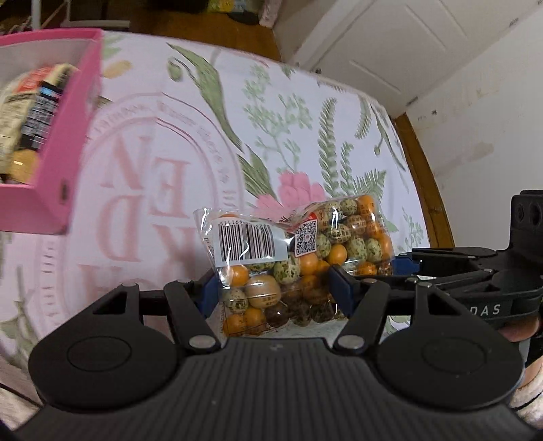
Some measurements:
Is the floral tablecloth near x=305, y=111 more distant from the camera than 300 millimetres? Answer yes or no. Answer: Yes.
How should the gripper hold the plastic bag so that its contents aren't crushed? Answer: Gently, without squeezing hard
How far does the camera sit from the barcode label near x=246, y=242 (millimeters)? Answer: About 139 millimetres.
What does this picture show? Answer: A black gripper holds a clear plastic bag of round orange, brown and green pieces above a flower-patterned tablecloth, with a pink box at the left.
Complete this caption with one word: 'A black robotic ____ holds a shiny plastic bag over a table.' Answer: gripper
